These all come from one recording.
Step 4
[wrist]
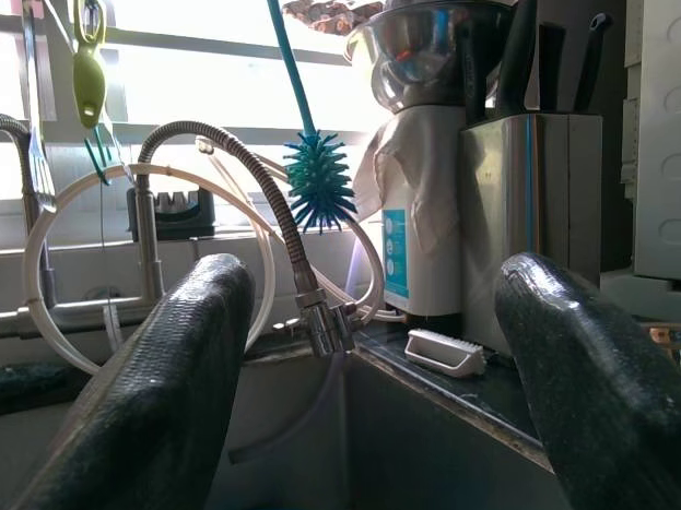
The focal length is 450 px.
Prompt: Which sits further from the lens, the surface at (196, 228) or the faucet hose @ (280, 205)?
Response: Farther: the surface at (196, 228)

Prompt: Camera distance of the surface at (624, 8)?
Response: 551 mm or so.

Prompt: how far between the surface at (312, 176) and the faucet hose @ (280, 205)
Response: About 41 mm apart.

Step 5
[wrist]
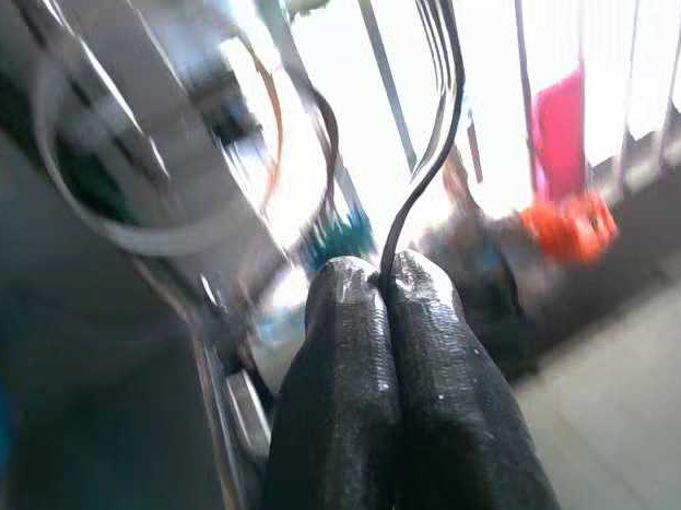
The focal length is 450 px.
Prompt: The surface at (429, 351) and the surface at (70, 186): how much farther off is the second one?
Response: That's about 309 mm.

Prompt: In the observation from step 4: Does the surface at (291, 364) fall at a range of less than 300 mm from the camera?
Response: No.

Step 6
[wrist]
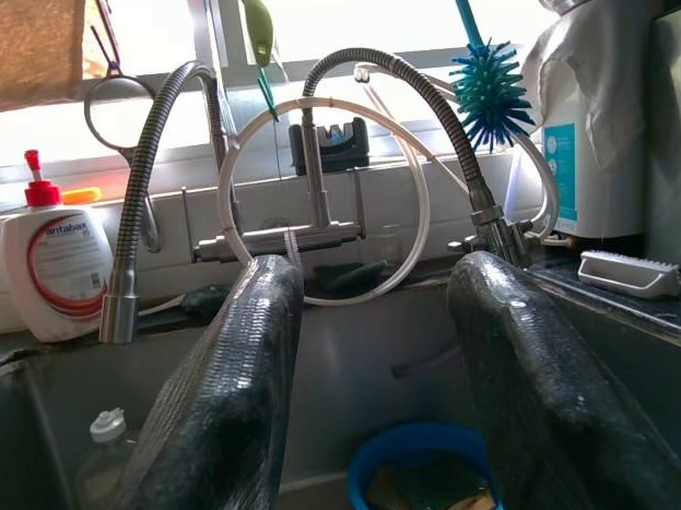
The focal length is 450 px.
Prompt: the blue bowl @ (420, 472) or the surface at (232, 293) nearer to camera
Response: the surface at (232, 293)

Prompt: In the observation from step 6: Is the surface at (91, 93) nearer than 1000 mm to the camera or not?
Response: Yes.

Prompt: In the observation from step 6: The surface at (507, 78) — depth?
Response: The depth is 344 mm.

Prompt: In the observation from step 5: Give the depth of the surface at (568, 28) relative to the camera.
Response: It's roughly 593 mm from the lens.

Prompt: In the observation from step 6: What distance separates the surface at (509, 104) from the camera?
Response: Close to 342 mm.

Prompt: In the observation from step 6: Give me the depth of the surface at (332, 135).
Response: It's about 514 mm away.

